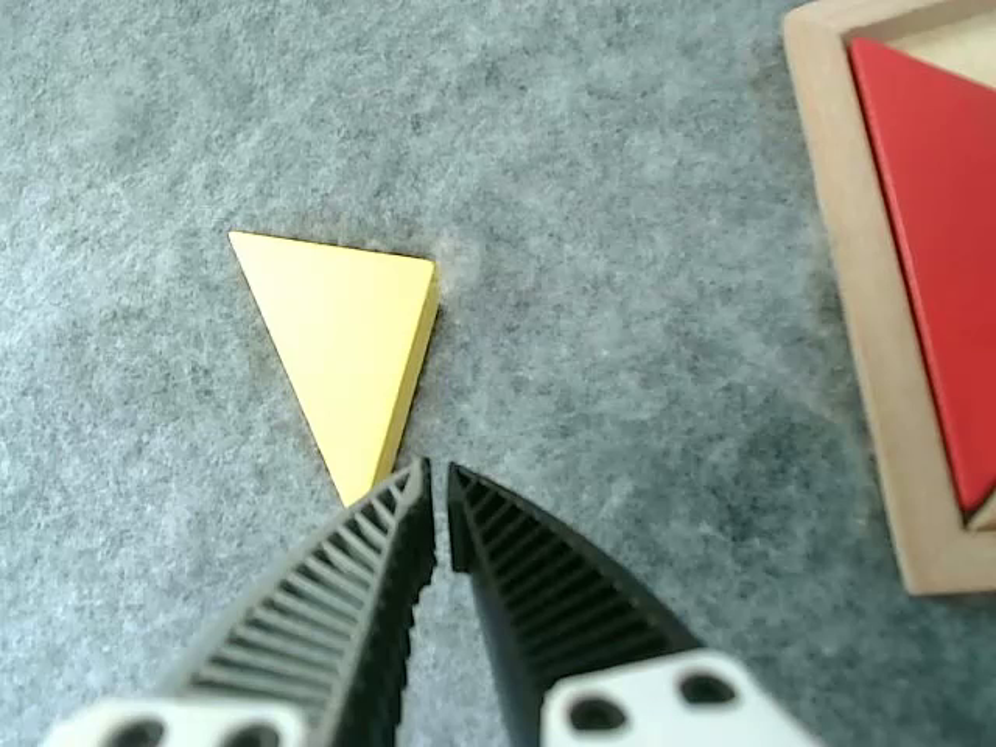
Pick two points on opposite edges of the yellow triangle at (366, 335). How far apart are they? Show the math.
Actual size ≈ 4.3 cm
Opposite edges: (286, 370), (439, 305)
Apparent size = √((439 − 286)² + (370 − 305)²) = 166 px
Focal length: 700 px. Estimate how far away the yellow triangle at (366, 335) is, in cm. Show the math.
Depth = focal length × actual size / apparent size = 700 × 4.3 / 166 = 18.1 cm
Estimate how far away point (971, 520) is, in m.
0.119
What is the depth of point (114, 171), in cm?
23.6
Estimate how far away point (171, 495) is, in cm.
19.7
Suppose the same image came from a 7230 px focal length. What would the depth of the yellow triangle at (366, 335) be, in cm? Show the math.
Depth = focal length × actual size / apparent size = 7230 × 4.3 / 166 = 187.3 cm
